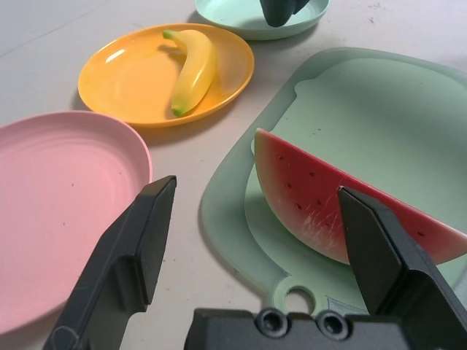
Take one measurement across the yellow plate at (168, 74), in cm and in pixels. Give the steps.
Real span ≈ 19.4 cm
Opposite edges: (79, 91), (253, 59)
Apparent span = √((253 − 79)² + (91 − 59)²) = 177 px
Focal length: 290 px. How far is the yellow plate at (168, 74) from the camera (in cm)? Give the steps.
Distance from the camera = focal length × real span / apparent span = 290 × 19.4 / 177 = 31.8 cm
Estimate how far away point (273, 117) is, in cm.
29.3
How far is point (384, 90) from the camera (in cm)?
31.1
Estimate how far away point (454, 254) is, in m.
0.135
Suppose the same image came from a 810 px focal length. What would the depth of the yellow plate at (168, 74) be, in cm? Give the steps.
Distance from the camera = focal length × real span / apparent span = 810 × 19.4 / 177 = 88.8 cm
